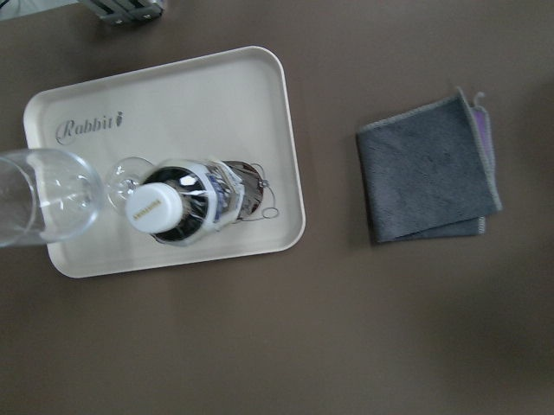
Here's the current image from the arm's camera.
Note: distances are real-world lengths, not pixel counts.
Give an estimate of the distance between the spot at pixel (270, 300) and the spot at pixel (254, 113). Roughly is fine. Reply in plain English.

Best guess: 20 centimeters.

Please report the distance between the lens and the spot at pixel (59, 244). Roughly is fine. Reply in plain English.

Looks like 47 centimeters.

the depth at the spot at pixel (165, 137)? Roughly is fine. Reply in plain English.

The camera is 45 centimeters from the spot at pixel (165, 137).

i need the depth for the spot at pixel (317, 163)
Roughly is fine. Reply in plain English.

Maybe 42 centimeters.

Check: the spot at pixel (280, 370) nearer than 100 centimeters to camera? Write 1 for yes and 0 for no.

1

